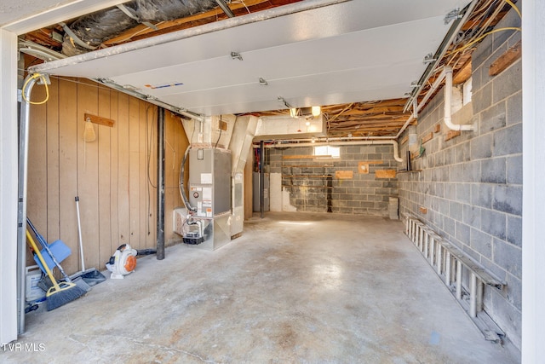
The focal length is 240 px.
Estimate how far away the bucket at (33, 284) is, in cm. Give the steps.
Endpoints: (35, 265), (35, 302)
Physical span ~ 33.4 cm
Span in the image = 302 - 265 = 37 px
Distance from the camera = focal length * physical span / span in the image = 240 * 33.4 / 37 = 216.6 cm
